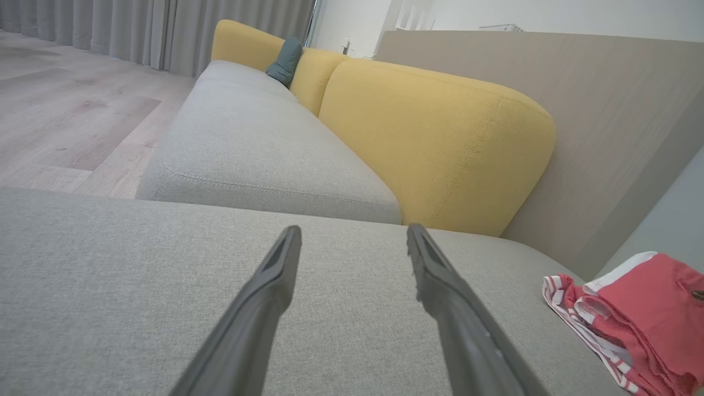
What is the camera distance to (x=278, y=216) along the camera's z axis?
374 millimetres

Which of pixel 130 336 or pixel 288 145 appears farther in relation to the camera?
pixel 288 145

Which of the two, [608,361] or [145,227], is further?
[608,361]

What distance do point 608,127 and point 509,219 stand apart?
0.31 metres

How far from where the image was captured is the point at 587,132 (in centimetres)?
65.8

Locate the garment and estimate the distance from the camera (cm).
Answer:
(649, 308), 29.8 cm

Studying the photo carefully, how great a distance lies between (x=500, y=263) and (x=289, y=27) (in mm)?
3577

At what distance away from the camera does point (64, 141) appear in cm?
100.0

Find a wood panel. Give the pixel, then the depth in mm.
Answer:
(605, 110), 627 mm

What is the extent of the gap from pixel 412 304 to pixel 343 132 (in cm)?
100.3

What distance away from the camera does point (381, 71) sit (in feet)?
3.32

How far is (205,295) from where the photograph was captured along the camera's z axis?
209 millimetres

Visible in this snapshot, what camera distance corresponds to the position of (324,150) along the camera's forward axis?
740mm

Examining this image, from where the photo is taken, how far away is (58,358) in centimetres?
14.0

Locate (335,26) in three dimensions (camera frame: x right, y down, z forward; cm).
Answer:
(-14.5, -163.5, 236.3)

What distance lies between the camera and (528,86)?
0.81 metres

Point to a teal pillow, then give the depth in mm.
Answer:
(284,60), 2109 mm

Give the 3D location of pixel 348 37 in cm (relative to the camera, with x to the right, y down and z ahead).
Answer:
(-2.8, -135.5, 208.9)

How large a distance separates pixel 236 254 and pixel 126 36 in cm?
361.9

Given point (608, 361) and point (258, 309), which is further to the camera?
point (608, 361)
